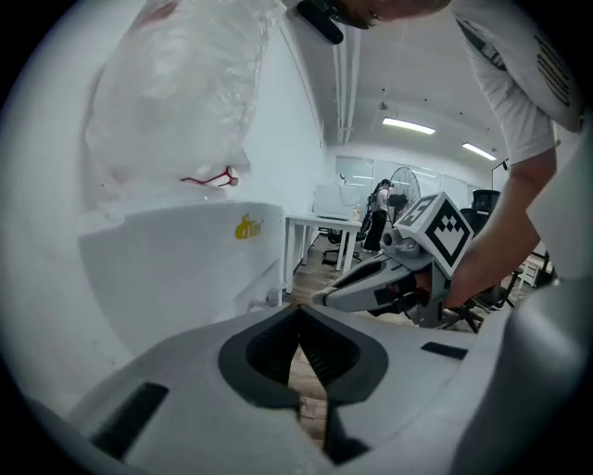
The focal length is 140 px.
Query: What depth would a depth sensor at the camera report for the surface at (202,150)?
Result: About 0.4 ft
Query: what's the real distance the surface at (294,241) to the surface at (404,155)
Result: About 12.4 ft
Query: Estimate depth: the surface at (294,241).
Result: About 4.0 ft
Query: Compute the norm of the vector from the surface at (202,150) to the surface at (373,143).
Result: About 13.1 ft
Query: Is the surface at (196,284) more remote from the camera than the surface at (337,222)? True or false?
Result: False
